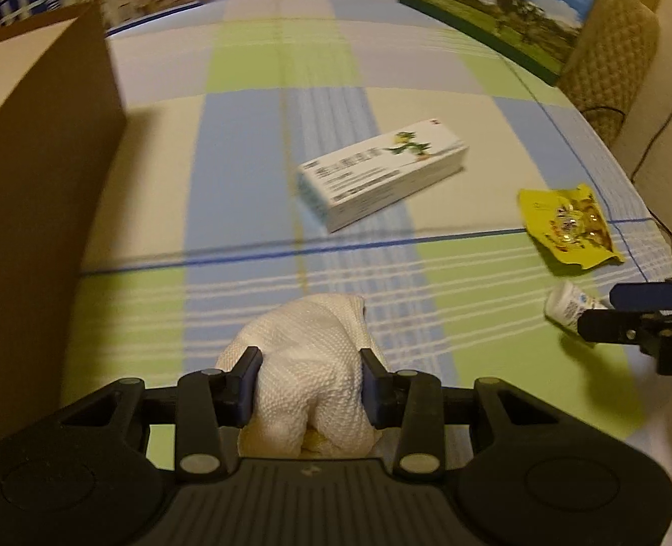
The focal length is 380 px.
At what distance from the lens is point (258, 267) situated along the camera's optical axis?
0.21 m

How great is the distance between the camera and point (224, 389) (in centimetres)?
9.8

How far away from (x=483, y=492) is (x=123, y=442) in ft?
0.22

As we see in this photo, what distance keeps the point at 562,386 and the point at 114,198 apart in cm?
31.8

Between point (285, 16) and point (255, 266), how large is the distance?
0.36 meters

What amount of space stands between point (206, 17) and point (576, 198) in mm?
461

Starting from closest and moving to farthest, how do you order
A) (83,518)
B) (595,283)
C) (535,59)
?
(83,518) < (595,283) < (535,59)

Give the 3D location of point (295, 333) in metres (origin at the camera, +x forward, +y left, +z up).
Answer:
(0.143, 0.015, -0.023)

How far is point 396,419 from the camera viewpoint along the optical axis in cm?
9.5

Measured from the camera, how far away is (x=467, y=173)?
0.27m

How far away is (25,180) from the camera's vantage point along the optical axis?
126mm

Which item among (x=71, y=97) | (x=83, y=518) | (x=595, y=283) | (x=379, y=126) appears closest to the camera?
(x=83, y=518)

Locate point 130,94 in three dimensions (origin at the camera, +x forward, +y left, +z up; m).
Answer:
(0.279, 0.188, 0.165)

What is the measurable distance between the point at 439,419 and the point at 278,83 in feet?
1.03

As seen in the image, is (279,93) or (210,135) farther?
(279,93)

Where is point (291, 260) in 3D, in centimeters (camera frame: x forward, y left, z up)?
(21.7, 2.6, 0.7)

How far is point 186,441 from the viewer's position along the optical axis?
65 millimetres

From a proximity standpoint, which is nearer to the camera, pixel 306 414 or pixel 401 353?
pixel 306 414

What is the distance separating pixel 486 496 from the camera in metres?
0.05

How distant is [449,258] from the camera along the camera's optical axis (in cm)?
23.2

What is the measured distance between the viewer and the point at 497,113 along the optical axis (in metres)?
0.33

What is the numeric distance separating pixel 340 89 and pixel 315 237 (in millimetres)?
167
